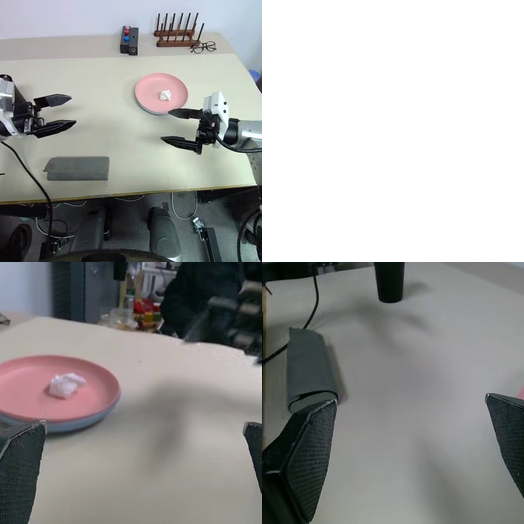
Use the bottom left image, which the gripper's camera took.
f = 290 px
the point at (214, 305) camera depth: 343 mm
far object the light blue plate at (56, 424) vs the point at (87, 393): the point at (87, 393)
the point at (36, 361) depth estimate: 449 mm
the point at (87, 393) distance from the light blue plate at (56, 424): 108 mm
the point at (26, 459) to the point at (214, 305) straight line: 314 mm
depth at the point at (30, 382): 418 mm
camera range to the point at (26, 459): 83 mm
